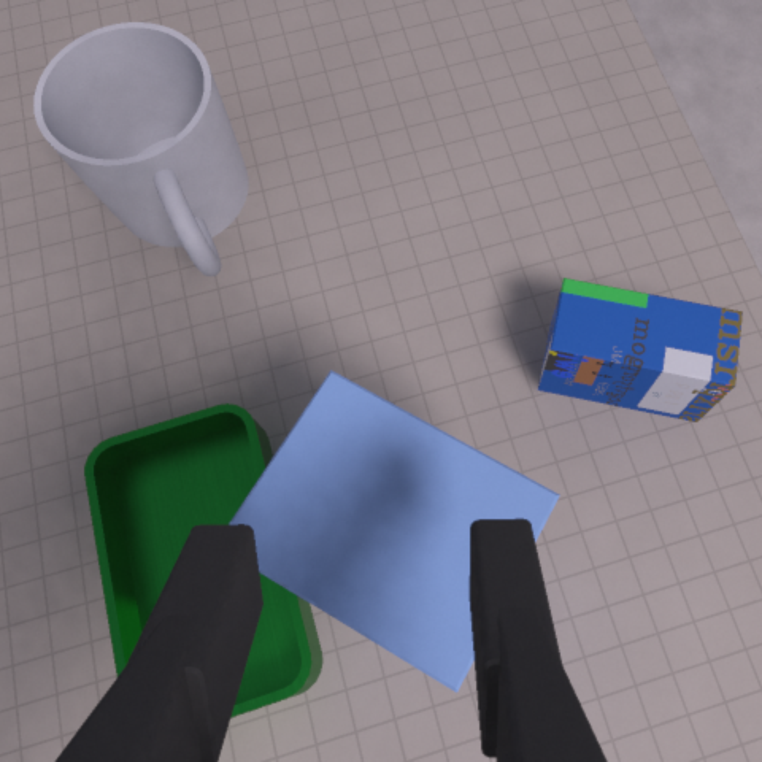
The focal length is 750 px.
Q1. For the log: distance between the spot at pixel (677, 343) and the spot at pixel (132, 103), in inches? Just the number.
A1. 11.5

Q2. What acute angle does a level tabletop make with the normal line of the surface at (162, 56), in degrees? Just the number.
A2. 2

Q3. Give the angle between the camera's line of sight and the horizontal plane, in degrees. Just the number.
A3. 70

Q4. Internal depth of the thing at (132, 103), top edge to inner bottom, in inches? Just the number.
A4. 2.8

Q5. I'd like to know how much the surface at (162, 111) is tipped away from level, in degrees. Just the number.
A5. 87

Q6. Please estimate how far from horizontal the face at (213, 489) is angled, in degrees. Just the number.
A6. 0

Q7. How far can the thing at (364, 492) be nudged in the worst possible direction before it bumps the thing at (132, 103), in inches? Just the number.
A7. 4.6

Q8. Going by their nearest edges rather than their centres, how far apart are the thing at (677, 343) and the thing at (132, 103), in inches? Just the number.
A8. 6.0

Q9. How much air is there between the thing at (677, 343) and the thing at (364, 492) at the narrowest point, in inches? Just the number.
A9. 2.9

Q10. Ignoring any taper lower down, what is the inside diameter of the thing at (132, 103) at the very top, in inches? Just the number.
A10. 2.8

